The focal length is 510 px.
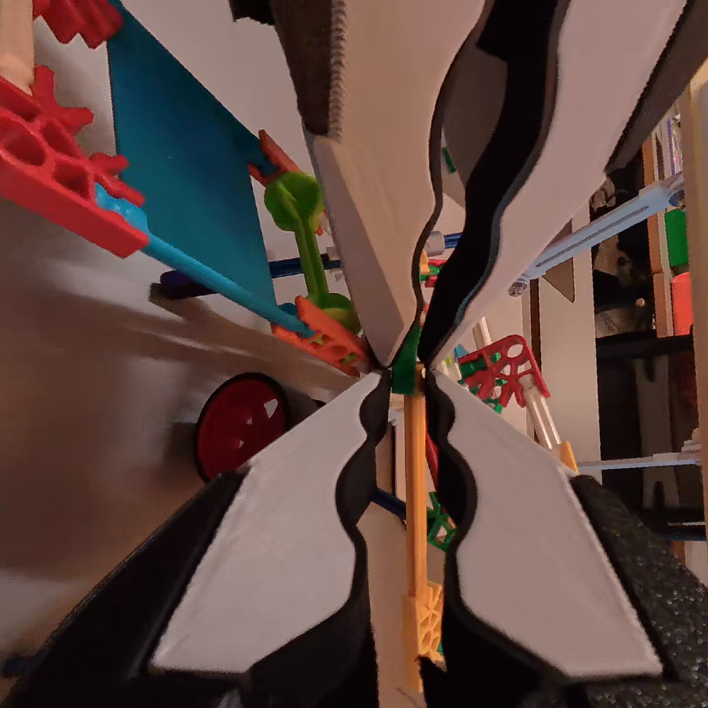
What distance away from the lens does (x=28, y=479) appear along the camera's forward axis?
15.9cm

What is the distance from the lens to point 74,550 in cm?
16.2

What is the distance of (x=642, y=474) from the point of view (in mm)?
1216

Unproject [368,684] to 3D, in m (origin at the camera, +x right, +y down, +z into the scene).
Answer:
(0.007, 0.156, 0.217)

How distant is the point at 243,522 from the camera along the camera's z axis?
0.273 feet

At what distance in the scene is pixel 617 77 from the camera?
0.329 feet

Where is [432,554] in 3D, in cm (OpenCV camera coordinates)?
(4.6, 11.6, 27.2)

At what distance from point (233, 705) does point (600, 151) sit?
0.118 m

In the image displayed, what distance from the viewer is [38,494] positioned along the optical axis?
16.0cm

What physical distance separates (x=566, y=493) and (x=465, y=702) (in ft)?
0.343

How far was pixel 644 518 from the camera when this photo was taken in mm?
1185

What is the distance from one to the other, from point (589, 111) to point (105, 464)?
0.553 ft

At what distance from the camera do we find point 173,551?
78mm

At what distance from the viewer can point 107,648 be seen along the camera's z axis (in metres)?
0.064

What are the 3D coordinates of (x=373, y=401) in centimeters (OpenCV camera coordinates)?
(0.5, 1.3, 11.8)
